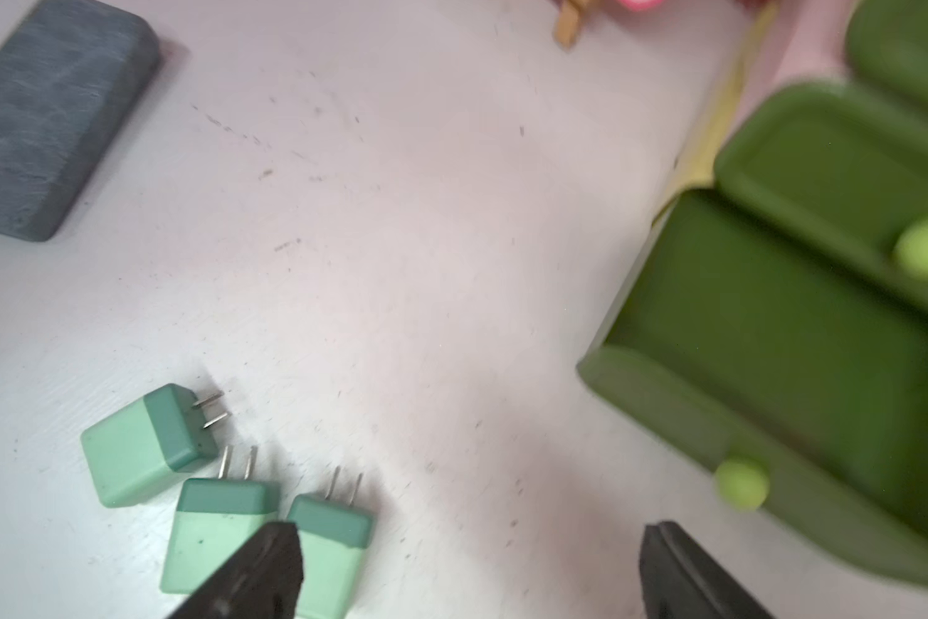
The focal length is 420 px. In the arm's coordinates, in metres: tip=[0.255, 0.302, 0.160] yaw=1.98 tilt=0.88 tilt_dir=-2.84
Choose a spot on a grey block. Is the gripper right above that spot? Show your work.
Grey block: at (26, 115)
Spot straight below the gripper: (447, 521)
Gap right in the picture ≈ -0.276 m
Gap up in the picture ≈ 0.213 m
Picture right, in the arm's axes = (cos(yaw), sin(yaw)) = (cos(1.98), sin(1.98)) = (-0.398, 0.917)
Picture up, in the arm's axes = (-sin(yaw), cos(yaw)) = (-0.917, -0.398)
Move = gap right × picture right + gap up × picture up = -0.276 × (-0.398, 0.917) + 0.213 × (-0.917, -0.398) = (-0.085, -0.338) m
New position = tip + move = (0.255, 0.302) + (-0.085, -0.338) = (0.170, -0.036) m
Distance to move = √((-0.085)² + (-0.338)²) = 0.349 m
Lined up (within 0.02 m)? 0.349 ≥ 0.02, so no
